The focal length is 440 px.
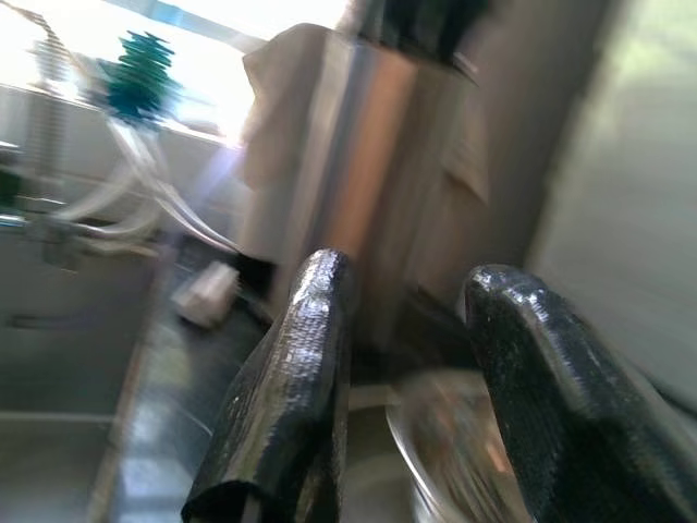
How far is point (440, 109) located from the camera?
331mm

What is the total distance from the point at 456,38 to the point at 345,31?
0.096m

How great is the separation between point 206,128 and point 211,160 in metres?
0.050

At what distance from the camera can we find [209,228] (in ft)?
1.741

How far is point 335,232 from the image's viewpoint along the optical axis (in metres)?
0.340

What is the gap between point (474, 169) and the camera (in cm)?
49.4

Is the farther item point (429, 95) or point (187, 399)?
point (429, 95)

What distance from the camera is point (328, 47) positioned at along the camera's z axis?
0.381 meters

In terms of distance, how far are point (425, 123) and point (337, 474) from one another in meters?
0.302

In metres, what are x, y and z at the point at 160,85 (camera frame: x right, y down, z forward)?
(-0.164, -0.140, 0.363)

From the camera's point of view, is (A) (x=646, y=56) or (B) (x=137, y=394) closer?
(B) (x=137, y=394)

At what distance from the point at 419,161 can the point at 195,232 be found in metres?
0.269

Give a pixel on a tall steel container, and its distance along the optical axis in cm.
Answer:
(366, 162), 33.1 cm

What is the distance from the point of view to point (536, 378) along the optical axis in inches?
2.59

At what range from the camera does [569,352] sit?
0.206 ft

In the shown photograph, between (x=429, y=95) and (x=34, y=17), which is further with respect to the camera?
(x=34, y=17)

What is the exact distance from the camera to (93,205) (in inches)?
18.34

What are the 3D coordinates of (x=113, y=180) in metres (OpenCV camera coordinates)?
(-0.268, -0.080, 0.478)
